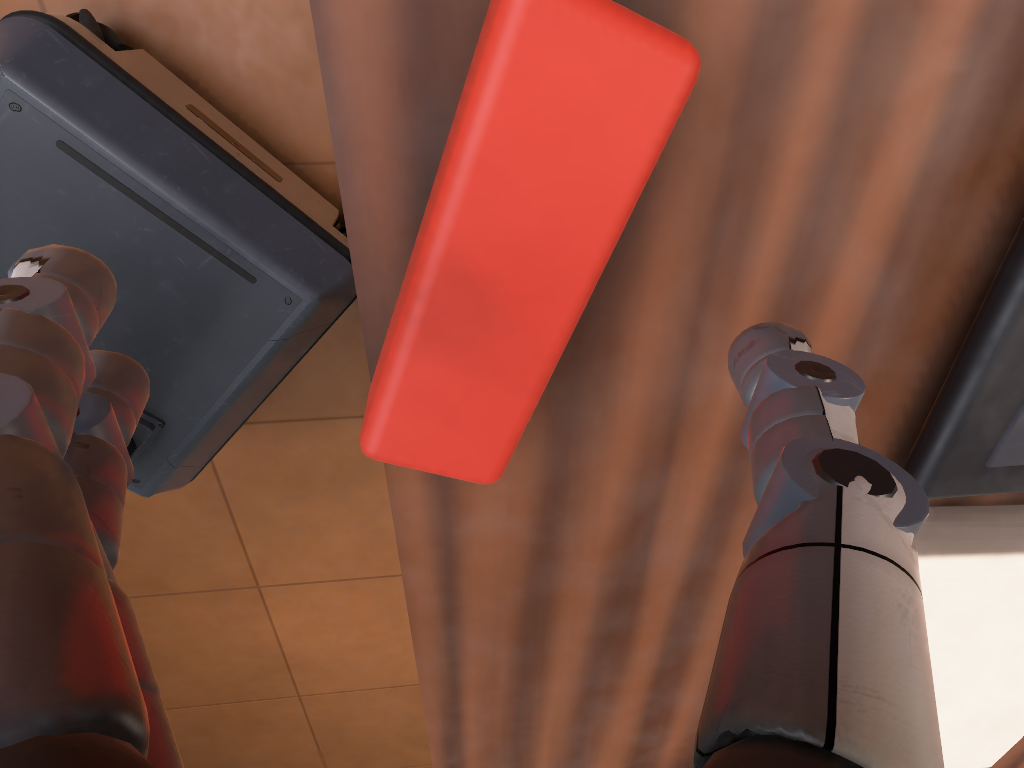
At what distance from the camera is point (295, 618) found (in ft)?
4.91

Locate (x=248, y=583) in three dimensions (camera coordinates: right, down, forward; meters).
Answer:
(-0.655, 0.496, 1.408)

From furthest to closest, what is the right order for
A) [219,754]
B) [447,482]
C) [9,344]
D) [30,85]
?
[219,754] > [30,85] > [447,482] > [9,344]

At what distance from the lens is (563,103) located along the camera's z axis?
15.7 cm

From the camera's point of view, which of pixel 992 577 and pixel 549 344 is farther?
pixel 992 577

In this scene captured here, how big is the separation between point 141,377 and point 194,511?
4.391 feet

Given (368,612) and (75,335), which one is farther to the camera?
(368,612)

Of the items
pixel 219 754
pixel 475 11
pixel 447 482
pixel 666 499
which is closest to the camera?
pixel 475 11

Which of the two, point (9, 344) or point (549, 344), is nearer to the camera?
point (9, 344)

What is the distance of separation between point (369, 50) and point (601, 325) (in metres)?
0.14

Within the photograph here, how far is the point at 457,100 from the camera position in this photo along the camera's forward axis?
0.651 feet

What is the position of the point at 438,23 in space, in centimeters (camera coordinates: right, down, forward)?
(-2.4, -11.8, 18.6)

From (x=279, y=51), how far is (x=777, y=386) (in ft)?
3.10

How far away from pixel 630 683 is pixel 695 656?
52 mm

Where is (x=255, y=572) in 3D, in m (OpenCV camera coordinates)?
(-0.629, 0.462, 1.389)

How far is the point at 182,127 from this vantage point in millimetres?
701

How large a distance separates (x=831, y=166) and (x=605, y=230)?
0.375 feet

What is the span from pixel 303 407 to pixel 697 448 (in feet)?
3.28

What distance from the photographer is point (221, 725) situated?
1728 mm

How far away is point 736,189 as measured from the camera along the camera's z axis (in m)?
0.23

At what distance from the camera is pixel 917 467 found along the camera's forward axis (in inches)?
11.42

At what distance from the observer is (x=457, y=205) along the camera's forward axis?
0.17m

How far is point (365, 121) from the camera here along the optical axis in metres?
0.20
